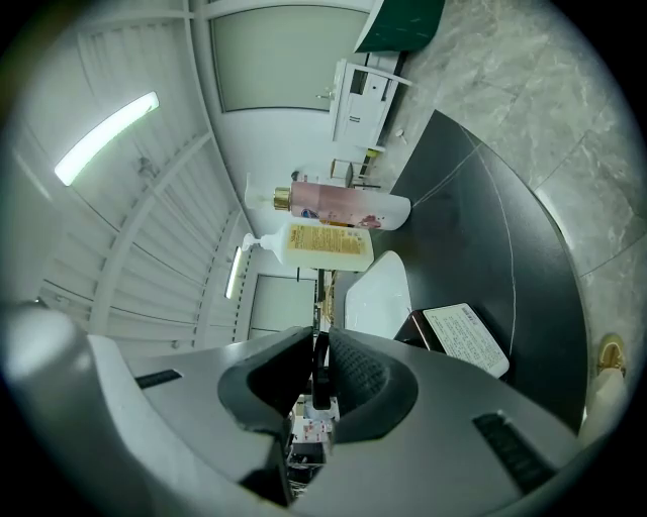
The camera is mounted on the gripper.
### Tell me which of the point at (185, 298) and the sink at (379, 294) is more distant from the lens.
the point at (185, 298)

